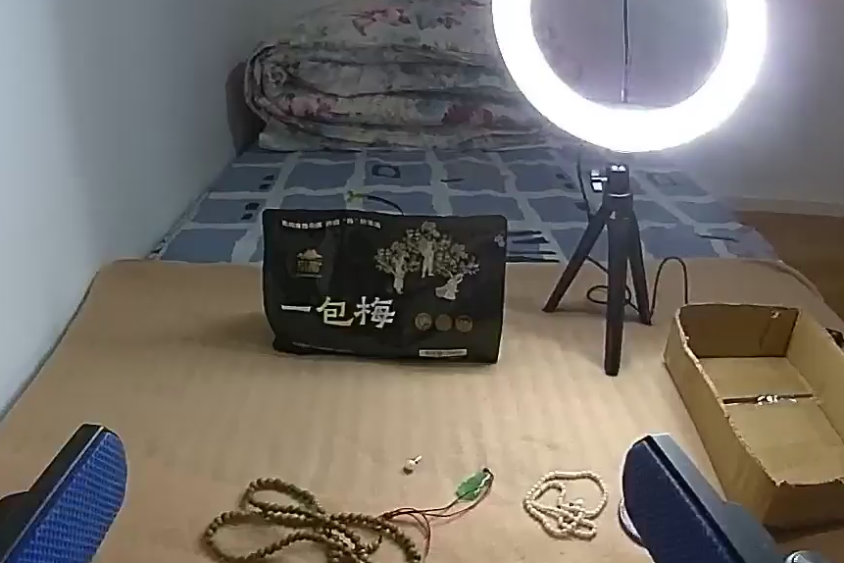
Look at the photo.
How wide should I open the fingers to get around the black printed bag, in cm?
14.1 cm
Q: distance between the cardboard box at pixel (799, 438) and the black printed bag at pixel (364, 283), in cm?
45.0 cm
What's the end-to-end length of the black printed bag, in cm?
23.3 cm
